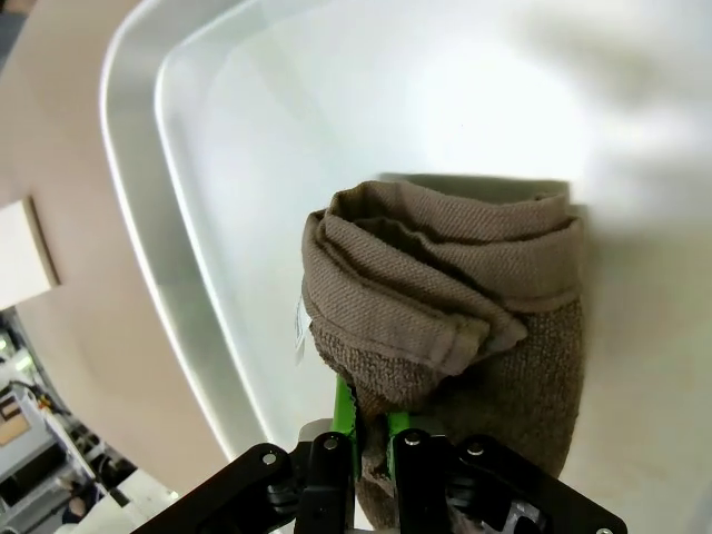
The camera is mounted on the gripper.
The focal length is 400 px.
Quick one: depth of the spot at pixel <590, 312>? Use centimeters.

11.5 cm

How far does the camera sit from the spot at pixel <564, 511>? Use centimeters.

6.7 cm

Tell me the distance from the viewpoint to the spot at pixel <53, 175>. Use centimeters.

27.8 cm

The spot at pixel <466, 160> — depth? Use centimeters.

11.8 cm

